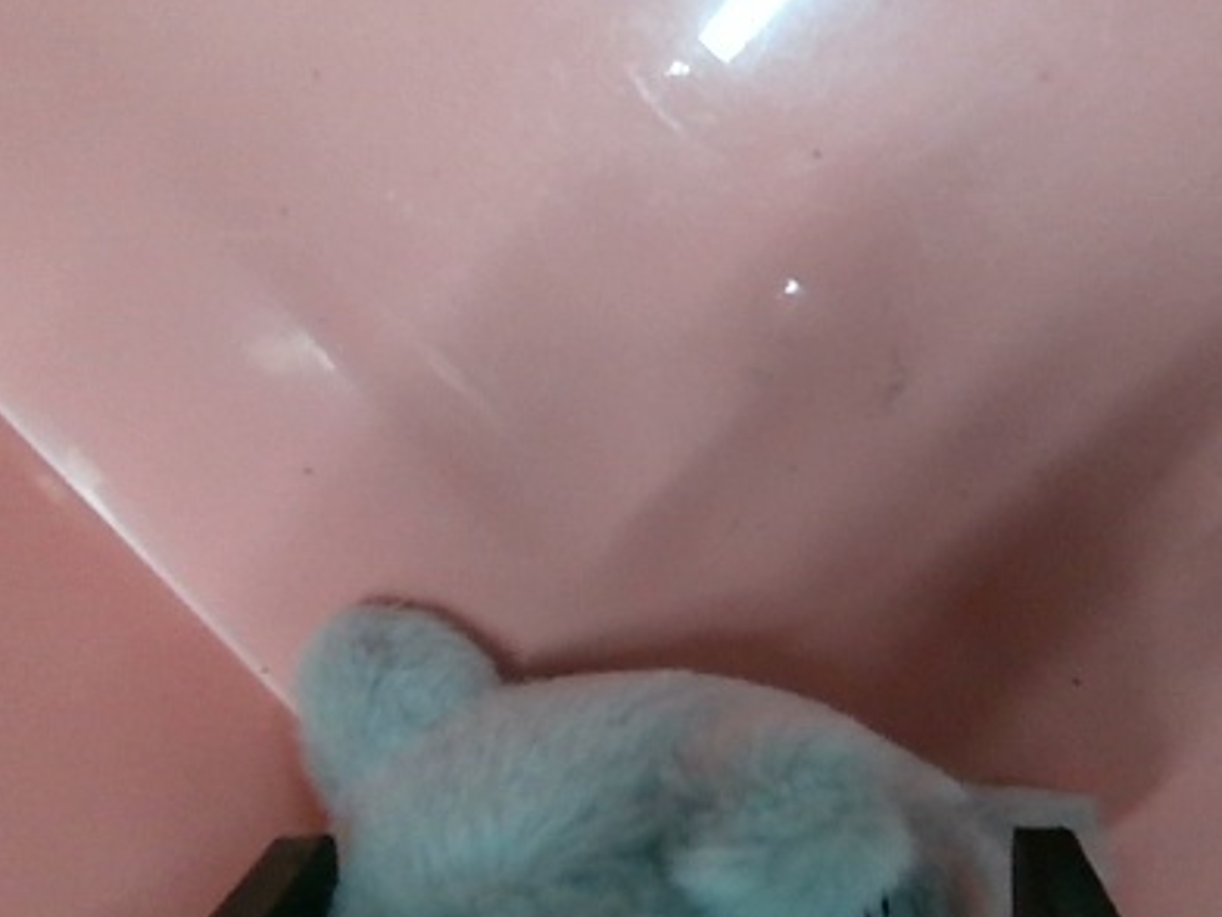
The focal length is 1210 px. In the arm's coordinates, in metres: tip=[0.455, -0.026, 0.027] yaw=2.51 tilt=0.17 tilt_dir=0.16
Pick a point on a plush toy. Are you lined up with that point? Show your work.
Plush toy: at (662, 915)
Spot straight below the gripper: (675, 859)
Offset right in the image ≈ 0.005 m
Offset up in the image ≈ 0.016 m (as if seen from straight overhead; perspective puts the point's pixel below the landing spot)
Image right, in the arm's axes = (cos(yaw), sin(yaw)) = (cos(2.51), sin(2.51)) = (-0.807, 0.590)
Image up, in the arm's axes = (-sin(yaw), cos(yaw)) = (-0.590, -0.807)
Move = offset right × image right + offset up × image up = 0.005 × (-0.807, 0.590) + 0.016 × (-0.590, -0.807) = (-0.013, -0.010) m
New position = tip + move = (0.455, -0.026) + (-0.013, -0.010) = (0.442, -0.036) m
Distance to move = √((-0.013)² + (-0.010)²) = 0.016 m
Lined up (within 0.02 m)? 0.016 < 0.02, so yes
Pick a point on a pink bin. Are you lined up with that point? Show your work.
Pink bin: at (1002, 210)
Spot straight below the gripper: (675, 859)
Offset right in the image ≈ 0.044 m
Offset up in the image ≈ 0.084 m
Image right, in the arm's axes = (cos(yaw), sin(yaw)) = (cos(2.51), sin(2.51)) = (-0.807, 0.590)
Image up, in the arm's axes = (-sin(yaw), cos(yaw)) = (-0.590, -0.807)
Move = offset right × image right + offset up × image up = 0.044 × (-0.807, 0.590) + 0.084 × (-0.590, -0.807) = (-0.085, -0.042) m
New position = tip + move = (0.455, -0.026) + (-0.085, -0.042) = (0.370, -0.068) m
Distance to move = √((-0.085)² + (-0.042)²) = 0.095 m
Lined up (within 0.02 m)? 0.095 ≥ 0.02, so no
